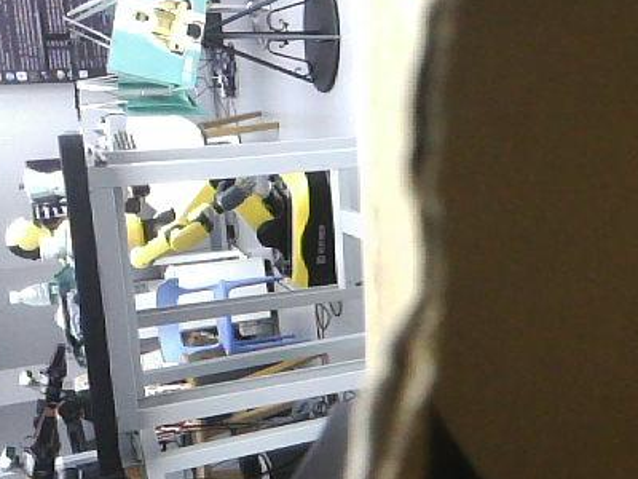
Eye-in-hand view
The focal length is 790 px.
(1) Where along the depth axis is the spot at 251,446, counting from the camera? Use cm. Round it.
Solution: 204
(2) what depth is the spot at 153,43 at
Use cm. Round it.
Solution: 325
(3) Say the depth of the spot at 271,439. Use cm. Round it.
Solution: 206
